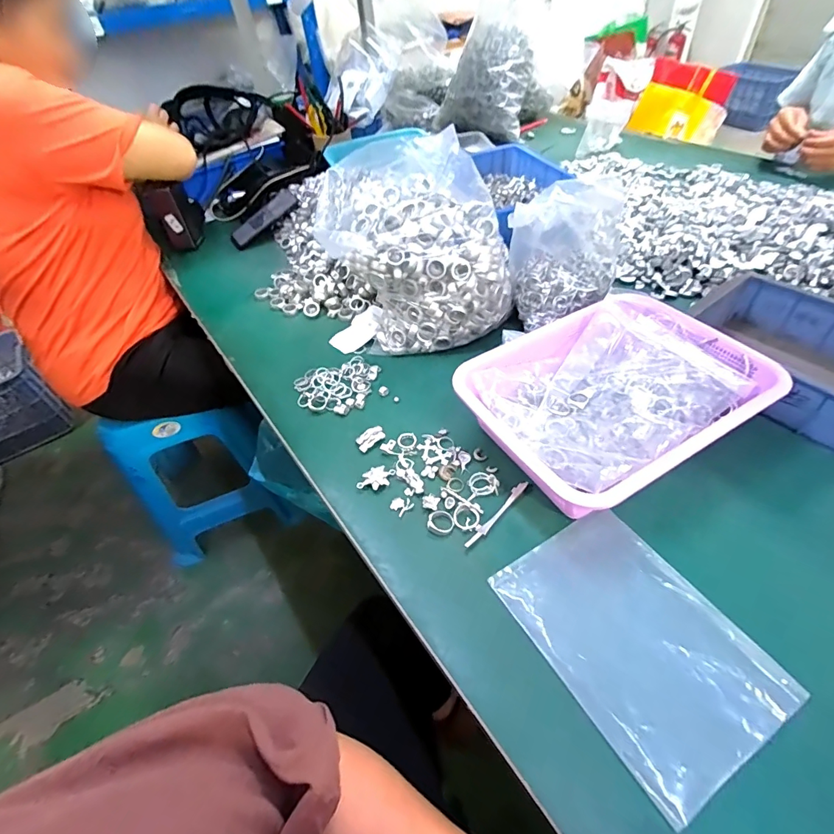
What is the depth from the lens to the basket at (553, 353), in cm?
50.2
